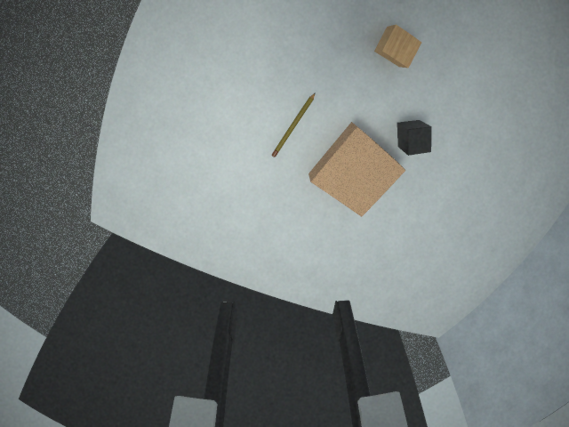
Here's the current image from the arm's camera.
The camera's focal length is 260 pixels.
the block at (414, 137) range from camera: 340 millimeters.
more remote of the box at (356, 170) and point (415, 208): Point (415, 208).
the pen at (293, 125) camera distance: 366 millimeters.
